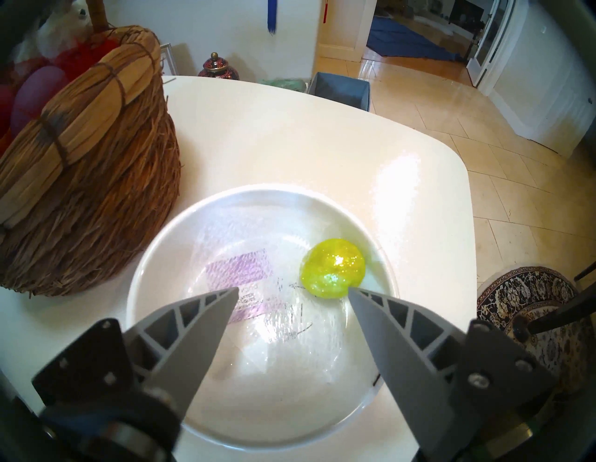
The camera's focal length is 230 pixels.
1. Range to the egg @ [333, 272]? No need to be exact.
Somewhere near 0.12 metres.
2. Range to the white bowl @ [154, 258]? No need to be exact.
Somewhere near 0.12 metres.
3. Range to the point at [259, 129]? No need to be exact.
Somewhere near 0.26 metres.
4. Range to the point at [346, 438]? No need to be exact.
Somewhere near 0.12 metres.
